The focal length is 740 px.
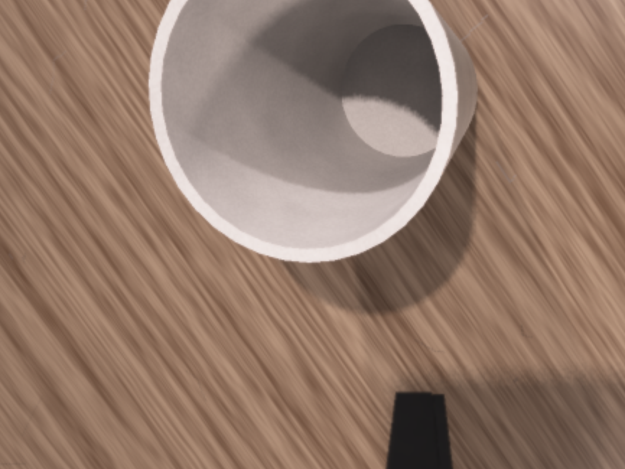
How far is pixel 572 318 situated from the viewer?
0.797ft

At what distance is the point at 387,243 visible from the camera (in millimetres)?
261

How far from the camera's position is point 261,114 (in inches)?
8.14

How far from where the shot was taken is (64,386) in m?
0.327

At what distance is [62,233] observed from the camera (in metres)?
0.310

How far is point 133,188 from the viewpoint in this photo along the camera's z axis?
0.293m

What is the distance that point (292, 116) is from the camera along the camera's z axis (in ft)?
0.726

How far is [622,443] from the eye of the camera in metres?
0.245

